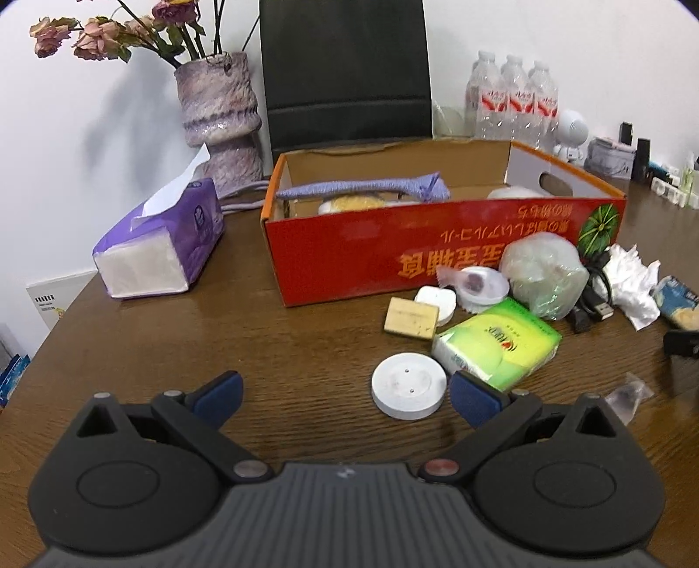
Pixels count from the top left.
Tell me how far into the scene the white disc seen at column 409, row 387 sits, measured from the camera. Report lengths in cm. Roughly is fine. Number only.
17
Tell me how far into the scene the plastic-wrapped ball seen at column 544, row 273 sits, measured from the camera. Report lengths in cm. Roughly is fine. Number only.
18
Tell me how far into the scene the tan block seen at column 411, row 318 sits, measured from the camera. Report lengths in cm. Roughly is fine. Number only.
20
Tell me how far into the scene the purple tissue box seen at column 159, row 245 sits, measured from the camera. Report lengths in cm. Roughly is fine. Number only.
25
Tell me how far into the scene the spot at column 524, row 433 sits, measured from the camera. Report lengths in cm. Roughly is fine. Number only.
8
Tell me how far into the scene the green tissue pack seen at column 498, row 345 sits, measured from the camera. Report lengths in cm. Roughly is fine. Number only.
17
